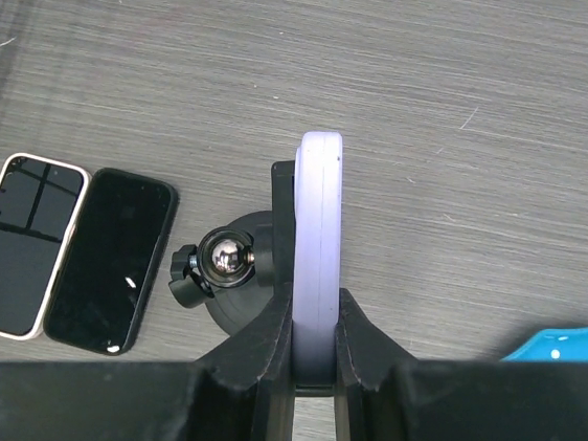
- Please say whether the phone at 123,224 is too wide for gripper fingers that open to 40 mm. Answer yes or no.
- Yes.
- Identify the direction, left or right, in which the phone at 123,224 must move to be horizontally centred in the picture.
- Right.
